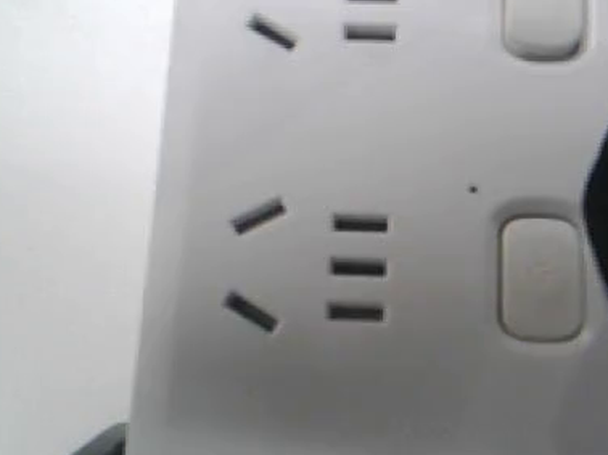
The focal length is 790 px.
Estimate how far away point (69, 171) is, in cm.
14.7
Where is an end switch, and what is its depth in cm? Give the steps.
Location: (542, 280)
Opposite edges: (541, 217), (541, 341)
Apparent size = 341 - 217 = 124 px
Physical size ≈ 1.7 cm
Distance from the camera = focal length · physical size / apparent size = 790 · 1.7 / 124 = 10.8 cm
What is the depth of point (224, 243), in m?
0.103
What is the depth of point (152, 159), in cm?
14.7
